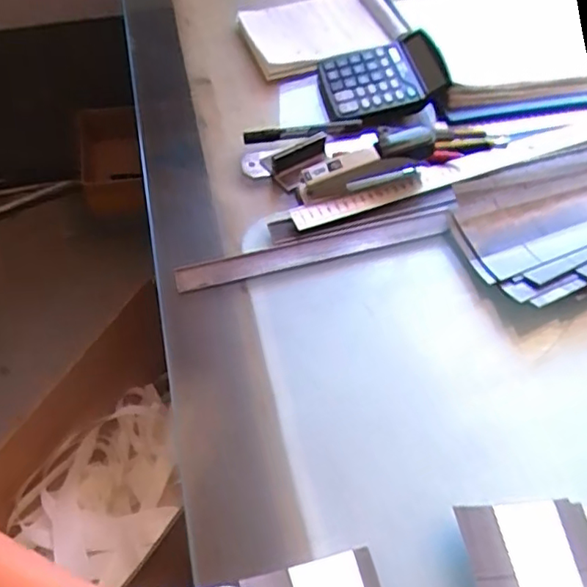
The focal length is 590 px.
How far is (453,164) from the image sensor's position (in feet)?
2.245

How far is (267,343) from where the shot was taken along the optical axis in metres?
0.541

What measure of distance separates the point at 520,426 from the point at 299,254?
26.5 cm

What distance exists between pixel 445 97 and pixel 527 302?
0.328 meters

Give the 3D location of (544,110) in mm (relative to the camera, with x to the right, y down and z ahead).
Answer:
(329, -241, 772)

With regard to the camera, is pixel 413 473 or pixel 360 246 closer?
pixel 413 473

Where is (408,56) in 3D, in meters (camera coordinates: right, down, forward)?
(0.157, -0.325, 0.804)

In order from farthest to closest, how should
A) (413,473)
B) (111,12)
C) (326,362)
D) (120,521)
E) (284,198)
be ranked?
1. (111,12)
2. (120,521)
3. (284,198)
4. (326,362)
5. (413,473)

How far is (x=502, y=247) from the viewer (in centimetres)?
60.8

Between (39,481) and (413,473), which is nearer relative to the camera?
(413,473)

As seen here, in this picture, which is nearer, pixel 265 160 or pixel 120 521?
pixel 265 160

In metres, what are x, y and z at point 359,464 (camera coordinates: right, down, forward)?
(0.054, 0.141, 0.485)

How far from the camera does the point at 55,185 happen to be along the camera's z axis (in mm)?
1712

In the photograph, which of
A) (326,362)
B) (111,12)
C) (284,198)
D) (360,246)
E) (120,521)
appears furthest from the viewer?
(111,12)

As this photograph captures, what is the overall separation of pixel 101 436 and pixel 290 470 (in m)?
0.601

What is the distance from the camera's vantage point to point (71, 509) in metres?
0.926

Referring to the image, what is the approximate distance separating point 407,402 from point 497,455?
8.4 cm

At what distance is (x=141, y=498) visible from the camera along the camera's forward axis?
3.145ft

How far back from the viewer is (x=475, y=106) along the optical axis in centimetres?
76.5

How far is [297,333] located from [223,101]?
0.379 metres

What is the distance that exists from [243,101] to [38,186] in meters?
1.150

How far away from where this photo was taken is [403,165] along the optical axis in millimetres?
661

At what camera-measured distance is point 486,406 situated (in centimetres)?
51.6
